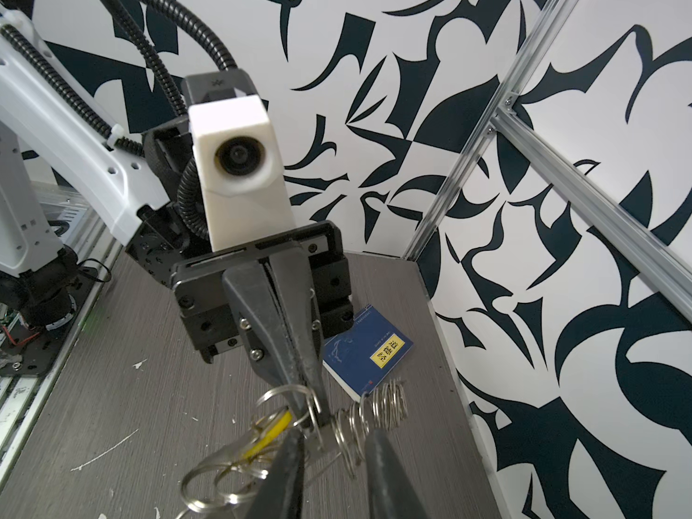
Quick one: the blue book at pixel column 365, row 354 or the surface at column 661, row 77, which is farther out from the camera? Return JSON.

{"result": "blue book at pixel column 365, row 354"}

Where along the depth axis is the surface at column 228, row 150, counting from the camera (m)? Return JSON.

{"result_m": 0.129}

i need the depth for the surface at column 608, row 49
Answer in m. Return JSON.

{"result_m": 0.504}

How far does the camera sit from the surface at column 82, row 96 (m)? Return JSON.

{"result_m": 0.262}

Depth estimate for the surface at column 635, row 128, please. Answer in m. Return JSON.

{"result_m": 0.454}

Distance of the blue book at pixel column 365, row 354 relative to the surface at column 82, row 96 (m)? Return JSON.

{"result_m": 0.551}

